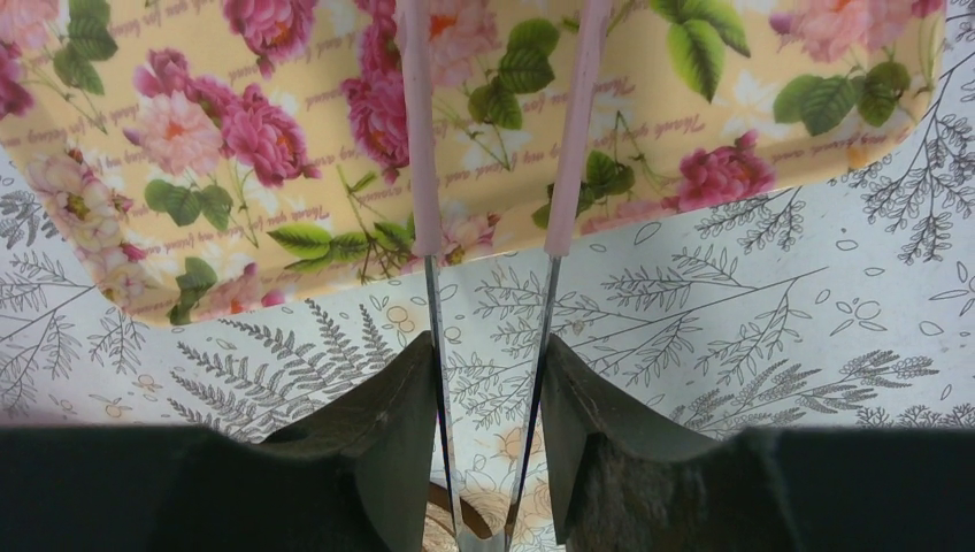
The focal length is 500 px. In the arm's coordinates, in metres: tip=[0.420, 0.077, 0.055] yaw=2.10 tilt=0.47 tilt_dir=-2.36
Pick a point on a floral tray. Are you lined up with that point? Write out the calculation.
Floral tray: pixel (205, 114)
Going straight down, the gripper lands at: (507, 277)
Error right in the picture ≈ -0.108 m
Error up in the picture ≈ 0.062 m
Picture right, in the arm's axes = (cos(yaw), sin(yaw)) = (cos(2.10), sin(2.10)) = (-0.505, 0.863)
Picture up, in the arm's axes = (-sin(yaw), cos(yaw)) = (-0.863, -0.505)
Move = error right * picture right + error up * picture up = -0.108 * (-0.505, 0.863) + 0.062 * (-0.863, -0.505) = (0.001, -0.125) m
Target = tip + move = (0.420, 0.077) + (0.001, -0.125) = (0.421, -0.048) m
Distance to move = sqrt(0.001^2 + (-0.125)^2) = 0.125 m
Lined up (within 0.02 m)? 0.125 >= 0.02, so no
